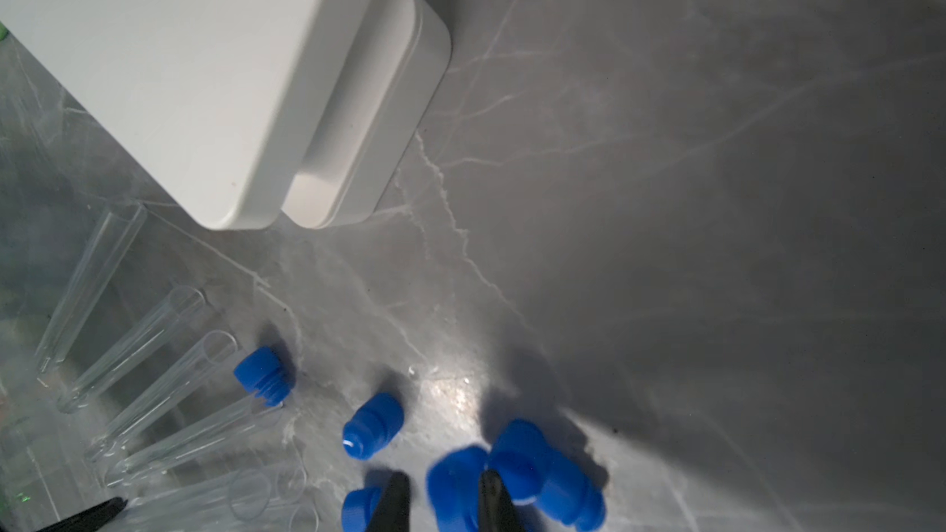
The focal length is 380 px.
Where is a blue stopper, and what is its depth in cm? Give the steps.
Pixel: (375, 424)
Edge pixels: (356, 411), (388, 443)
Size in the image = sqrt((388 - 356)^2 + (443 - 411)^2) = 45 px
True size ≈ 1.5 cm
Depth = focal length * true size / size in the image = 380 * 1.5 / 45 = 12.7 cm
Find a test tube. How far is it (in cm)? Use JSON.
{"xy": [183, 302], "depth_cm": 18.1}
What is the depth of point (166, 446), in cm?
20.6
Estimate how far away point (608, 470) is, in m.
0.110
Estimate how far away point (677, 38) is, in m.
0.089
